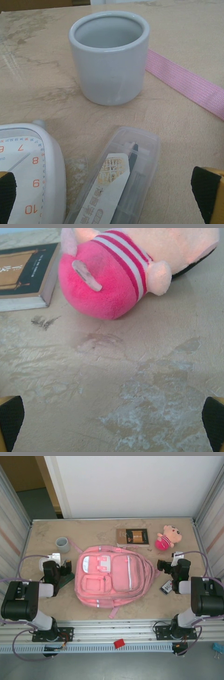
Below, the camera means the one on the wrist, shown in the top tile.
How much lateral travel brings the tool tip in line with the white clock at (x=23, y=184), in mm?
I'd say 55 millimetres to the left.

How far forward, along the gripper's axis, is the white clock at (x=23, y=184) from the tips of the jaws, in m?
Close to 0.022 metres.

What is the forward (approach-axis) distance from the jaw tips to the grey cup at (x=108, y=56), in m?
Around 0.087 metres to go.

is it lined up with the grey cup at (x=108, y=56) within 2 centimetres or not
No.

